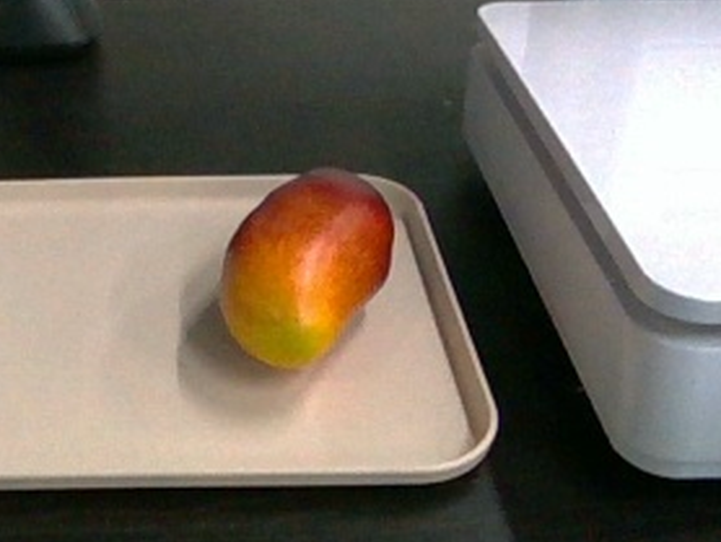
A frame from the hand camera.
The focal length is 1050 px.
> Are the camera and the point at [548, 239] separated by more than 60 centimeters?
nope
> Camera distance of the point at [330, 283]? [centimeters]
42.4 centimeters
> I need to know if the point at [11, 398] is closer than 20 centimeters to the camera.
nope
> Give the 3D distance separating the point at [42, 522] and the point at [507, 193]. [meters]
0.267 meters
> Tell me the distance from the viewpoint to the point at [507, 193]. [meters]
0.515 meters
